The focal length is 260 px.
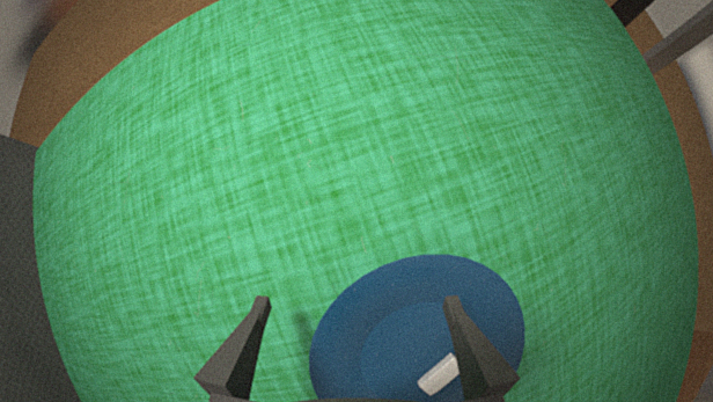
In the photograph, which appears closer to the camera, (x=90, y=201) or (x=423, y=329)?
(x=423, y=329)

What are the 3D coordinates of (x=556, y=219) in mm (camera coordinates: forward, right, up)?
(189, 182, -17)

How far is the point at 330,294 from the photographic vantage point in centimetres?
18.6

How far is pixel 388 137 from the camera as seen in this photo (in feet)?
0.66

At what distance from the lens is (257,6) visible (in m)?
0.22

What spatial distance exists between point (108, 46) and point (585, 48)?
2631 mm

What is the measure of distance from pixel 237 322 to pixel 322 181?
0.448ft

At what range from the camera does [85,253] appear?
0.634ft

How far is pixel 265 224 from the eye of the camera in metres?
0.19

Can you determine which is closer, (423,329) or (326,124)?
(423,329)

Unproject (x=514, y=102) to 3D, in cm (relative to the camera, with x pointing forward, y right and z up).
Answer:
(20.2, 14.9, 9.2)

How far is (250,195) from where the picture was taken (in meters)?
0.20

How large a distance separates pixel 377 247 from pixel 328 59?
16.7 centimetres

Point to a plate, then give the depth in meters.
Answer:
(409, 328), 0.178 meters

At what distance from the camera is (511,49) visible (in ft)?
0.69

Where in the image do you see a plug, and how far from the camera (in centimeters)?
(440, 374), 16.3 centimeters

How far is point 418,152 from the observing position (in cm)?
19.8

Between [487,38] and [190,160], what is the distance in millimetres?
317
